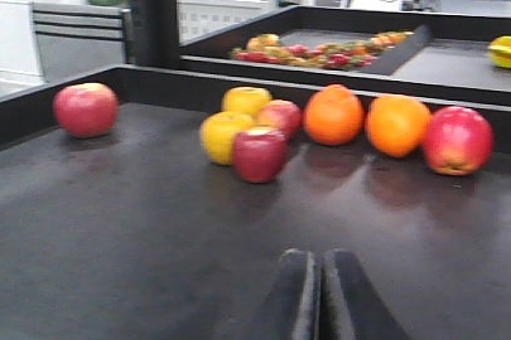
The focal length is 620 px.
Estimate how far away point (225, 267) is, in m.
0.656
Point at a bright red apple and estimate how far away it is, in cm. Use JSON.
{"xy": [459, 136], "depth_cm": 84.6}
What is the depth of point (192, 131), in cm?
105.9
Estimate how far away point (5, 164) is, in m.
0.920
